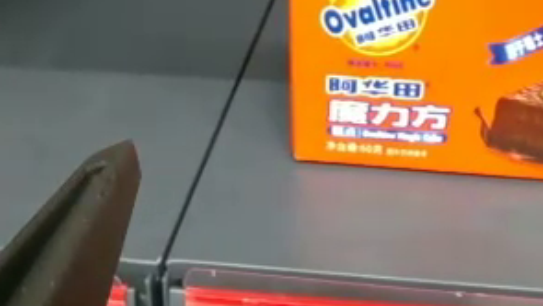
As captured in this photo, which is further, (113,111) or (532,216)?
(113,111)

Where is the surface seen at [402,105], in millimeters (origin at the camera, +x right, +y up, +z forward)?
(57, 20, 259)

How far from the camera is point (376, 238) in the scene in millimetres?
239

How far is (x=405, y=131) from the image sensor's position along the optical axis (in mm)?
264

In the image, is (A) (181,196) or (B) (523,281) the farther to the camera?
(A) (181,196)

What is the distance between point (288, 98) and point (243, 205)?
87 mm

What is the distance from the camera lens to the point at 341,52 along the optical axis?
0.252 metres

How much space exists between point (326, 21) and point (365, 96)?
3.6 centimetres

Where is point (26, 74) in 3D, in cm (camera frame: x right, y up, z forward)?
(-13.5, 4.3, 35.2)

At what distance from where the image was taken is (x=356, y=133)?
0.884 feet

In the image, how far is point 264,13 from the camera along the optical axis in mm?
411

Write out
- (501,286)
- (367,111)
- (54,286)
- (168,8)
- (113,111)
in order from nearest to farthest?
(54,286) → (501,286) → (367,111) → (113,111) → (168,8)

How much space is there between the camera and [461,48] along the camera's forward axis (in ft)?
0.790

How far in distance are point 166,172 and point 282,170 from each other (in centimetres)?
5.2

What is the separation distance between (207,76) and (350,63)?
11.5cm

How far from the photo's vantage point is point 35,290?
0.087 metres

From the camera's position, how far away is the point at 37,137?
304 mm

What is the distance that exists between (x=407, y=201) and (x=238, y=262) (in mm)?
78

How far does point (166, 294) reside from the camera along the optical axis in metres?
0.233

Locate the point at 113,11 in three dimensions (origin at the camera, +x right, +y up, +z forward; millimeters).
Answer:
(-104, 93, 418)

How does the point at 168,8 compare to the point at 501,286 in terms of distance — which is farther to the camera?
the point at 168,8

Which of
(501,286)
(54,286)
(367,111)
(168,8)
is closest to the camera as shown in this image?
(54,286)
